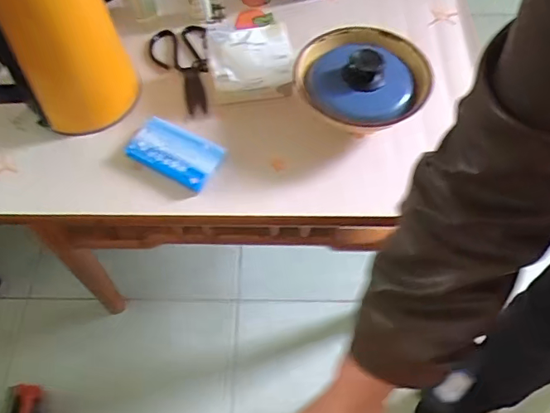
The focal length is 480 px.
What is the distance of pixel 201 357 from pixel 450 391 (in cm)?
87.9

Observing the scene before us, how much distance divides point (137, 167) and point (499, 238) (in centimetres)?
50.8

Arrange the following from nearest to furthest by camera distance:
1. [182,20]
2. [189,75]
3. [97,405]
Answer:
1. [189,75]
2. [182,20]
3. [97,405]

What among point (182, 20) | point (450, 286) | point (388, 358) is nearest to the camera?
point (450, 286)

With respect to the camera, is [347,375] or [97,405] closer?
[347,375]

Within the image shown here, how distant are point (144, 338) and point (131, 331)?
1.45 inches

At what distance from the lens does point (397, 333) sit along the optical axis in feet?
1.258

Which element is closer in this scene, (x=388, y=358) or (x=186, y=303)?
(x=388, y=358)

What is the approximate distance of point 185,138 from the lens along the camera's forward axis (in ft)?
2.254

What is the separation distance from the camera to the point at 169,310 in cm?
118.2

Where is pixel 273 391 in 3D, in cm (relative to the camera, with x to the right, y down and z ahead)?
(-0.3, 41.9, 109.5)

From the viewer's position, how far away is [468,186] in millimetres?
309

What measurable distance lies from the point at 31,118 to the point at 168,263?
1.716 feet

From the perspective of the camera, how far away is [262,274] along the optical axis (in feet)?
3.842

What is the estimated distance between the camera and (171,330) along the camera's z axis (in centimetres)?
118.4

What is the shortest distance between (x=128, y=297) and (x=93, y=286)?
13.7 cm

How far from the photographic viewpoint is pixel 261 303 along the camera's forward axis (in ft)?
3.906

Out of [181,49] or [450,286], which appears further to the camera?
[181,49]

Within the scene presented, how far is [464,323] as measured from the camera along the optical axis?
367mm

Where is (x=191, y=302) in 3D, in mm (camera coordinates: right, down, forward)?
(-205, 235, 1186)

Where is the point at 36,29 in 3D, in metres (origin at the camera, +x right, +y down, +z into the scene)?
(-0.303, -0.225, 0.613)

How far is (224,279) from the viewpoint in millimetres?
1178

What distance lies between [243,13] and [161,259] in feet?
1.923
